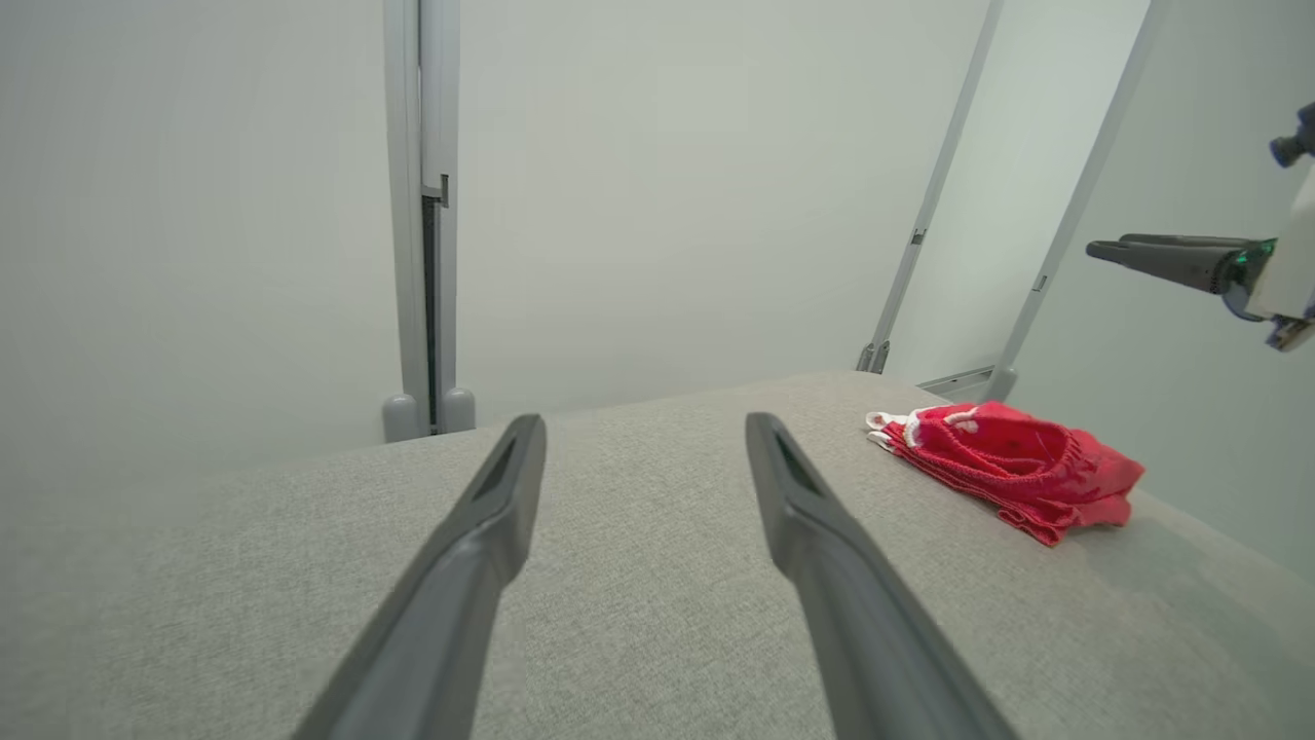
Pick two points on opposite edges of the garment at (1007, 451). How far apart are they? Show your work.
Actual span ≈ 7.0 cm
Opposite edges: (980, 499), (1029, 415)
Span in pixels = √((1029 − 980)² + (499 − 415)²) = 97 px
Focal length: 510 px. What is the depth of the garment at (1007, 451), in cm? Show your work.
Distance = focal length × actual span ÷ span in pixels = 510 × 7.0 ÷ 97 = 36.8 cm
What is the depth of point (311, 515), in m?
0.25
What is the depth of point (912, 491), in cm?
35.1
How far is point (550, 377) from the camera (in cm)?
74.2
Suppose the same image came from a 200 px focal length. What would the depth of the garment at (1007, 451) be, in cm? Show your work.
Distance = focal length × actual span ÷ span in pixels = 200 × 7.0 ÷ 97 = 14.4 cm
